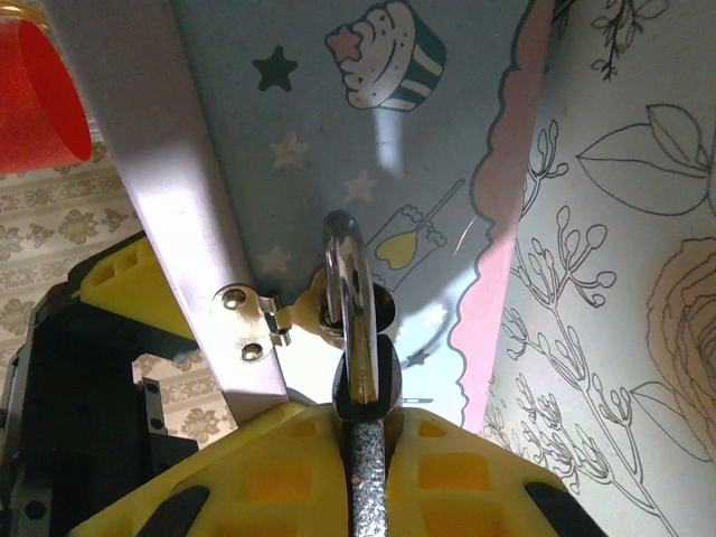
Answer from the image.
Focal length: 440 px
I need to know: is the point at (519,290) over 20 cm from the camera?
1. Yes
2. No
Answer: 2
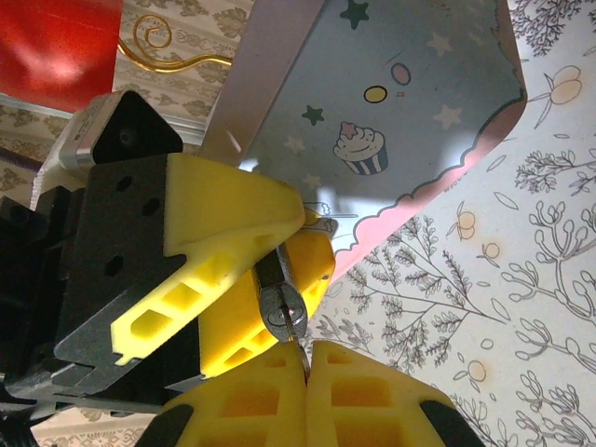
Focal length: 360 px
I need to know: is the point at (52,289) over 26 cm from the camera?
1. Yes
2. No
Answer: 2
